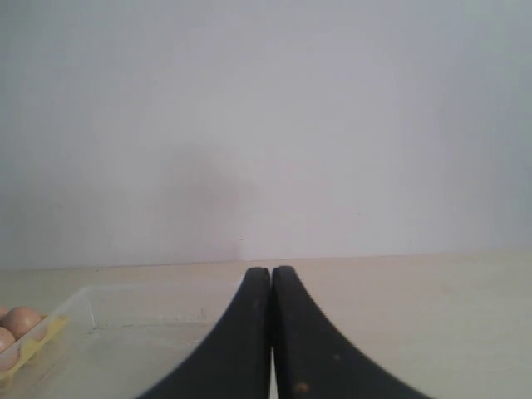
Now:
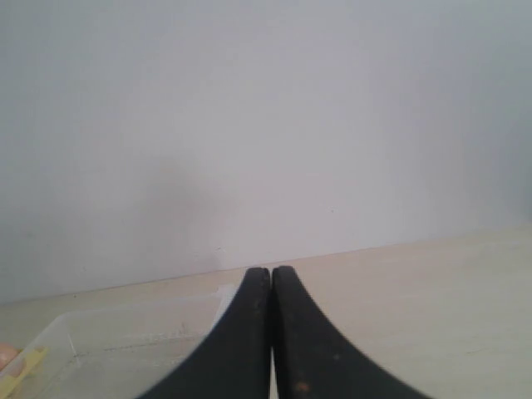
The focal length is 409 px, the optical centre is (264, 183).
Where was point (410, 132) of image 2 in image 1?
[446, 142]
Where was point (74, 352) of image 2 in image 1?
[94, 325]
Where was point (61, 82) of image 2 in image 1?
[104, 61]
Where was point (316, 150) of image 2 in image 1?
[348, 151]
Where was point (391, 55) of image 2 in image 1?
[436, 61]
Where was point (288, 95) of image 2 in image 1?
[326, 93]
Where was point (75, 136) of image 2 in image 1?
[112, 115]
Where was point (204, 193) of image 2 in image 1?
[231, 183]
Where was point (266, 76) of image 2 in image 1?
[305, 72]
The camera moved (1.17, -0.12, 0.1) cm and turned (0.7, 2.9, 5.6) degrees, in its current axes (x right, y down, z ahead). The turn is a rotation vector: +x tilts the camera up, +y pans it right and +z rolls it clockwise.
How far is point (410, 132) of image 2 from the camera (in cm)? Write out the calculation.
Match in image 1: (446, 142)
Lens distortion: small
Corrected for the turn = (446, 142) rotated by (-0.7, -2.9, -5.6) degrees = (417, 132)
Disparity in x = 417 − 410 = 7 px, too small to triangulate
Estimated depth ≈ 67.0 cm
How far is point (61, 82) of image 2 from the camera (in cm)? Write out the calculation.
Match in image 1: (104, 61)
Lens distortion: small
Corrected for the turn = (104, 61) rotated by (-0.7, -2.9, -5.6) degrees = (69, 81)
Disparity in x = 69 − 61 = 8 px, too small to triangulate
Estimated depth ≈ 65.1 cm
